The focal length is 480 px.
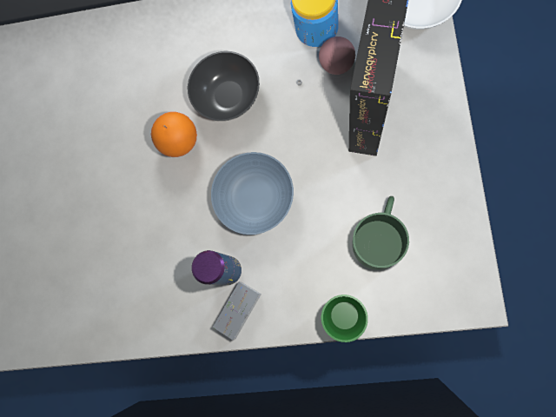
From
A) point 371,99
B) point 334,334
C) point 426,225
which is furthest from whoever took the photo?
point 426,225

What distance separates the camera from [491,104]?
172.5 cm

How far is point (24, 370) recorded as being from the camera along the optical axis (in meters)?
1.799

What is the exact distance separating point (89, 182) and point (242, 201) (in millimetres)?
311

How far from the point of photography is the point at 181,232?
0.897 m

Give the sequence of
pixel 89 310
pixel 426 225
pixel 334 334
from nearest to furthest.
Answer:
pixel 334 334, pixel 426 225, pixel 89 310

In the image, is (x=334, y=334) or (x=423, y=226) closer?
(x=334, y=334)

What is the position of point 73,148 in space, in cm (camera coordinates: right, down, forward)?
(-40.8, -12.0, 95.6)

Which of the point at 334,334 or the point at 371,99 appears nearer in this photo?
the point at 371,99

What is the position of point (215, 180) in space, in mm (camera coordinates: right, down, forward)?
(-112, -51, 865)

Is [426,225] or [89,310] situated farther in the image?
[89,310]

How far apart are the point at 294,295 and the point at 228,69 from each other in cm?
44.7

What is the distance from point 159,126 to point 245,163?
0.547 feet

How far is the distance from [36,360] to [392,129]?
0.785m

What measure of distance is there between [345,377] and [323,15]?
1.232m

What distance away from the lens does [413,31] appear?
89.9 cm

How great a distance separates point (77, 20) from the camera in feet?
3.294

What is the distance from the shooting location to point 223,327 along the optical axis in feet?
2.729

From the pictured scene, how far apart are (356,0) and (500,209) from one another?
1.044m

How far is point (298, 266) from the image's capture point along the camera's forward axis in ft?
2.810

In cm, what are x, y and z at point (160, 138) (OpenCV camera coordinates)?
(-21.0, -12.5, 85.5)

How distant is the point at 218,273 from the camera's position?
0.738m

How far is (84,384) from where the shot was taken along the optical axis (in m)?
1.759
